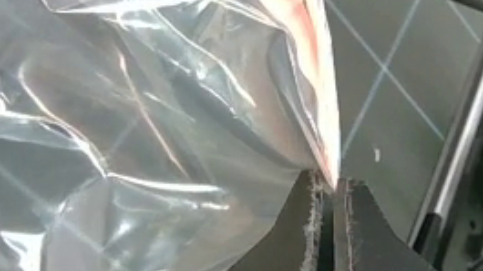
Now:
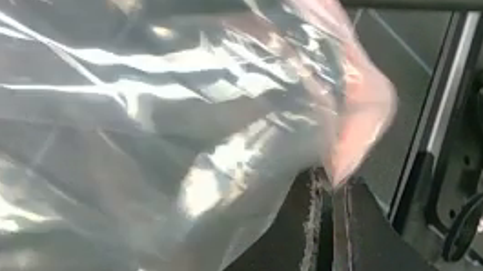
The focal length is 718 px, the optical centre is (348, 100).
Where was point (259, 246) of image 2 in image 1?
on the gripper
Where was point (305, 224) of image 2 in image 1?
on the gripper
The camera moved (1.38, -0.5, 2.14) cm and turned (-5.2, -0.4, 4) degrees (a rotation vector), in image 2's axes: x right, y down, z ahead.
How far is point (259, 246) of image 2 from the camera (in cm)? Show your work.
Same point in image 1: it moves with the camera, so can't triangulate
Depth by eye ≈ 10.4 cm
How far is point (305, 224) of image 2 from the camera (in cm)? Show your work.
Same point in image 1: it moves with the camera, so can't triangulate
Depth by eye ≈ 11.4 cm
